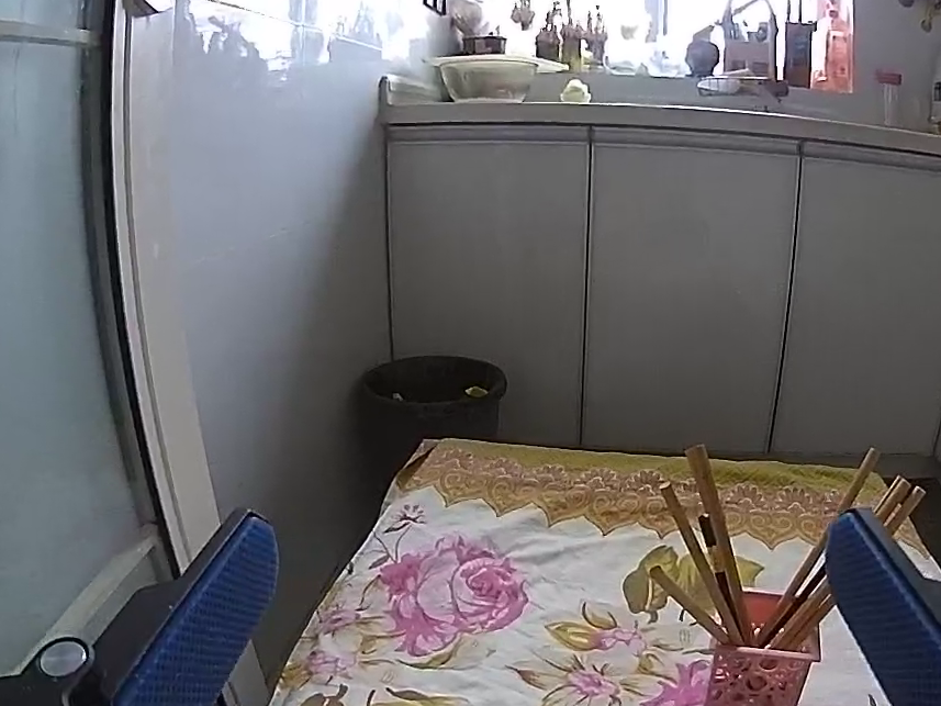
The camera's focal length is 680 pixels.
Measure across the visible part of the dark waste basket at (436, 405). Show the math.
Physical span ≈ 29.0 cm
Opposite edges: (362, 438), (500, 370)
Span in the image = sqrt((500 - 362)^2 + (438 - 370)^2) = 154 px
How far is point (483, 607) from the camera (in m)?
0.591
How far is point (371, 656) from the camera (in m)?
0.517
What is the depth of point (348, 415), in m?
1.162
